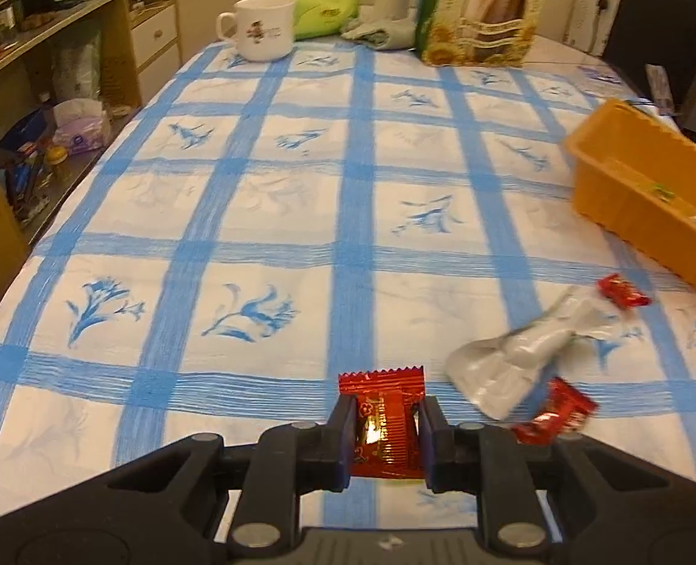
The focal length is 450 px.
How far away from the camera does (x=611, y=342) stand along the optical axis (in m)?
0.283

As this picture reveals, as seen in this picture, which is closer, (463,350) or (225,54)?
(463,350)

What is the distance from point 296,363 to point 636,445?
22.0 centimetres

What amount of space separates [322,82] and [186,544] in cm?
55.5

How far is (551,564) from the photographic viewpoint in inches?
1.98

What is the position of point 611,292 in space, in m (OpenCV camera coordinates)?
(0.199, 0.007, 0.304)

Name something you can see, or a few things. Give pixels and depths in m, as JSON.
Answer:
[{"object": "small red candy packet", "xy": [383, 428], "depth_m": 0.140}]

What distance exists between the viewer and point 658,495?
0.057 meters

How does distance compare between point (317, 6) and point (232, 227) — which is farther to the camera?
point (317, 6)

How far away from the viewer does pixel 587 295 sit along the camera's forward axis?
1.026ft

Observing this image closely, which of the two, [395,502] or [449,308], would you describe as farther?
[449,308]

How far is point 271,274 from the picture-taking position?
0.311m

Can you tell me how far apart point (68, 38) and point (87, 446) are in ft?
3.997

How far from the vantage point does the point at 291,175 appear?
0.390 m

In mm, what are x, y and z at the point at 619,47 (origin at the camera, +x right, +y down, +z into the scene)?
(654, -594, 867)

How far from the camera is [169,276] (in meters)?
0.306

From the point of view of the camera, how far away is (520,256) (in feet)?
1.105

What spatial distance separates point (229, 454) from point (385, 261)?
242 mm
